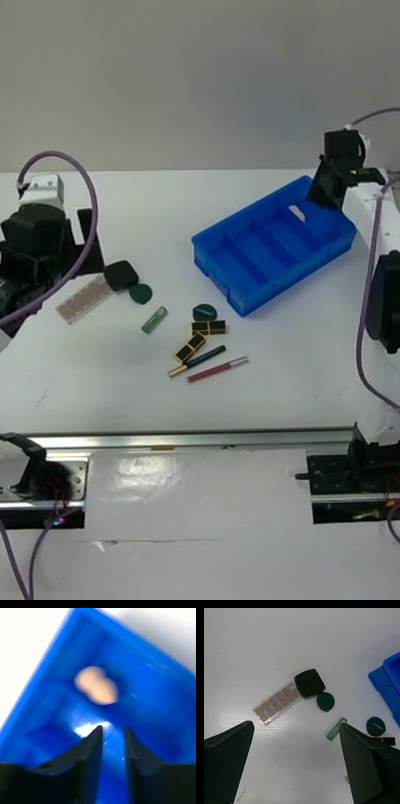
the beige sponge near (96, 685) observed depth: 9.4 inches
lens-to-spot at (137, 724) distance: 10.4 inches
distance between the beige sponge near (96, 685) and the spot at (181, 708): 4.5 inches
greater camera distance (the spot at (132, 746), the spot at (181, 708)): the spot at (181, 708)
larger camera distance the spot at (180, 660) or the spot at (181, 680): the spot at (180, 660)
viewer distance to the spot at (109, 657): 10.5 inches
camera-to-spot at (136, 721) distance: 10.4 inches
